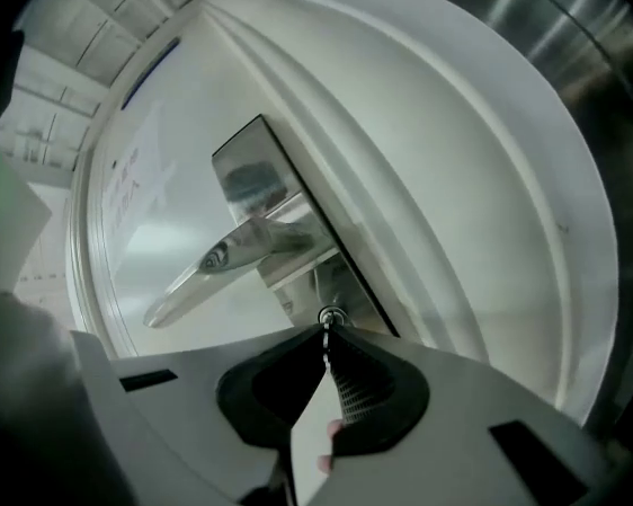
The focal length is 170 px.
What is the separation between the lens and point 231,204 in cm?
14.8

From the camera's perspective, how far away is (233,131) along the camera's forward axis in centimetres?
14.6

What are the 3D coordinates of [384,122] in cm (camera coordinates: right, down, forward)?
(4.0, -7.8, 8.1)

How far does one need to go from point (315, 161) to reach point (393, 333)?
15.0cm

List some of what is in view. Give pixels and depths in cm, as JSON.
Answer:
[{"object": "lever handle", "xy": [231, 258], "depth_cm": 7.9}, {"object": "round lock cylinder", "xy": [330, 316], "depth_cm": 12.4}]

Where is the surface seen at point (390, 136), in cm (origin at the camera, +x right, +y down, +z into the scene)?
(4.3, -6.8, 8.2)

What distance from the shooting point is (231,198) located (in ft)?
0.483

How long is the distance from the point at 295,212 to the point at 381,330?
0.360 feet

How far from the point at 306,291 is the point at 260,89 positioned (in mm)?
210

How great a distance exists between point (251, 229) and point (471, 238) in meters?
0.117

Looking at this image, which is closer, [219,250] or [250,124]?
[219,250]

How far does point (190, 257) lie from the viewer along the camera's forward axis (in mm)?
170

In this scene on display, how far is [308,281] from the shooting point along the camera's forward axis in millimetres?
129

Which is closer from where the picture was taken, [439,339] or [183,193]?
[439,339]

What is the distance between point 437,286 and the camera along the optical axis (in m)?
0.087

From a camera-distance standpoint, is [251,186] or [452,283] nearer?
[452,283]

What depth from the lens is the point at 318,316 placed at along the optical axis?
128 millimetres

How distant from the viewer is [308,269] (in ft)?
0.418
